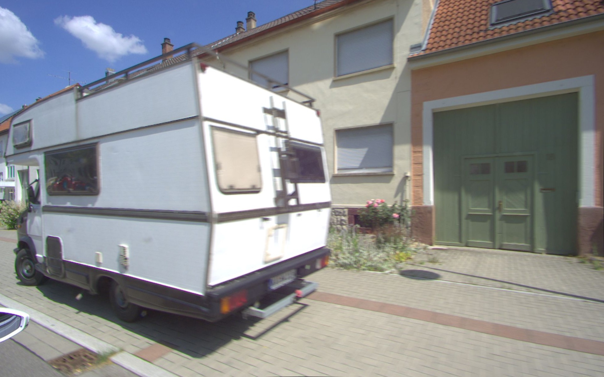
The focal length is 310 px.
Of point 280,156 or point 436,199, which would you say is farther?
point 436,199

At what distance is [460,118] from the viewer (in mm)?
7869

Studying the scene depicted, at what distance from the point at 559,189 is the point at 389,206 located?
3728 millimetres

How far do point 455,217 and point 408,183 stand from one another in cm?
143

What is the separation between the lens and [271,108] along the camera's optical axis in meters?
3.40

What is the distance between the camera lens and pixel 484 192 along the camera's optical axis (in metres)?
7.61

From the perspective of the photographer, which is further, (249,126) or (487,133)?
(487,133)

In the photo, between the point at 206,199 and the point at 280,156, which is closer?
the point at 206,199

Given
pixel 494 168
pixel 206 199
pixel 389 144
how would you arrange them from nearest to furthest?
pixel 206 199 < pixel 494 168 < pixel 389 144

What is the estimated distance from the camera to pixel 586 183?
6.39 meters

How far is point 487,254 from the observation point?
713 cm

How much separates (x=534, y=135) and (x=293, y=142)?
6427mm

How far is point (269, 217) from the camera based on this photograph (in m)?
3.15

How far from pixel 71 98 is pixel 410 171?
7.35m

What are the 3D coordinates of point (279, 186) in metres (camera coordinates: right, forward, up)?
(-0.25, 3.35, 0.08)

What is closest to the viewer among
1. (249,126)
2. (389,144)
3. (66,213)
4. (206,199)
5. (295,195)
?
(206,199)

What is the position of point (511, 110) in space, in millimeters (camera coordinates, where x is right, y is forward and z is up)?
(4921, 7274, 1907)

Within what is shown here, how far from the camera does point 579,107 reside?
661 centimetres

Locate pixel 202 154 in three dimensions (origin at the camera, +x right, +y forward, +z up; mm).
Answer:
(-839, 2593, 322)

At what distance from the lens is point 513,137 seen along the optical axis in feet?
23.8

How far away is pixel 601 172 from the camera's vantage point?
6289 mm

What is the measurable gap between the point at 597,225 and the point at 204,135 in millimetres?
7842

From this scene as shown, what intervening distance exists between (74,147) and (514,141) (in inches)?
335
